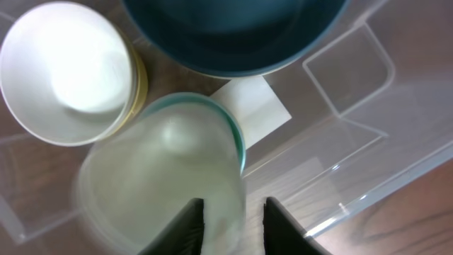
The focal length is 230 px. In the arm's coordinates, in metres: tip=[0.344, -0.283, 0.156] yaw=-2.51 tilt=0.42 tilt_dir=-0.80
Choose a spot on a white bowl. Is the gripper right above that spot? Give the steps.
White bowl: pixel (68, 77)
Where the gripper would land: (235, 151)
Error right in the image: about -0.175 m
Error up in the image: about 0.079 m
Image right, in the arm's axes = (cos(yaw), sin(yaw)) = (cos(-2.51), sin(-2.51)) = (-0.807, -0.590)
Image up, in the arm's axes = (-sin(yaw), cos(yaw)) = (0.590, -0.807)
Move = error right * image right + error up * image up = -0.175 * (-0.807, -0.590) + 0.079 * (0.590, -0.807) = (0.188, 0.039) m
Goal = tip + move = (0.344, -0.283) + (0.188, 0.039) = (0.532, -0.244) m
Length of the move = sqrt(0.188^2 + 0.039^2) = 0.192 m
Lined up (within 0.02 m)? 0.192 >= 0.02, so no
